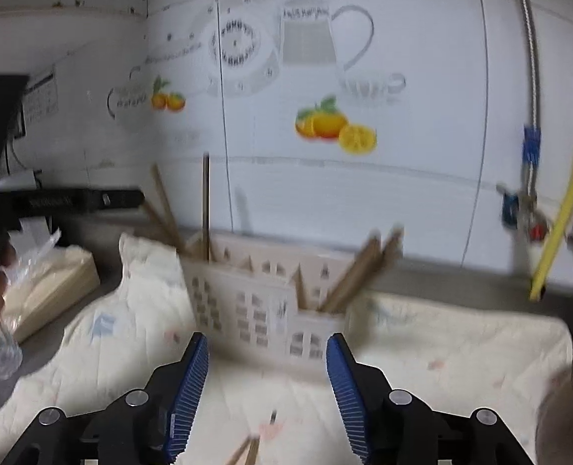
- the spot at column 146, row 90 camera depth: 40 cm.
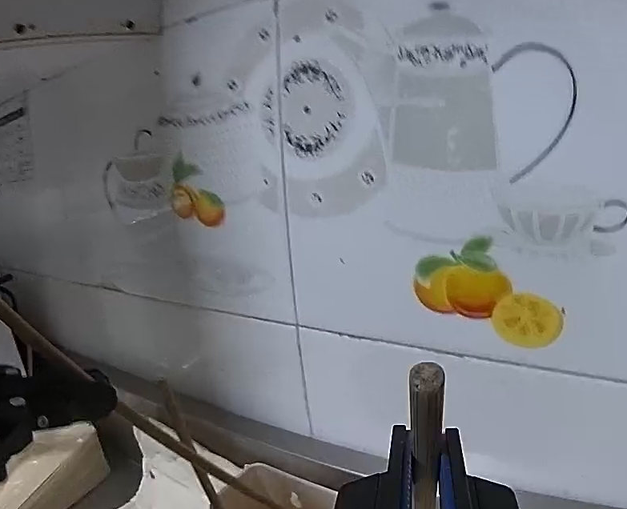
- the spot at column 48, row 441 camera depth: 52 cm.
